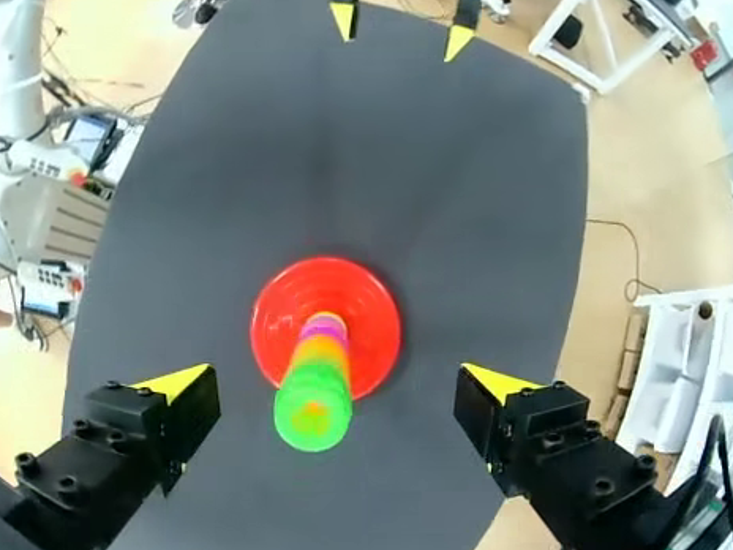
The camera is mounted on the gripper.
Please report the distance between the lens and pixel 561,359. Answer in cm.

112.6

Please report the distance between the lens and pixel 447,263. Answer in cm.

40.1

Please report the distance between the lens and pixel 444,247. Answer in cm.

40.3

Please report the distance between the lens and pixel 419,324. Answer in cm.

39.3

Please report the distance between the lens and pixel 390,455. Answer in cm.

37.8

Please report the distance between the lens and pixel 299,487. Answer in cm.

36.7

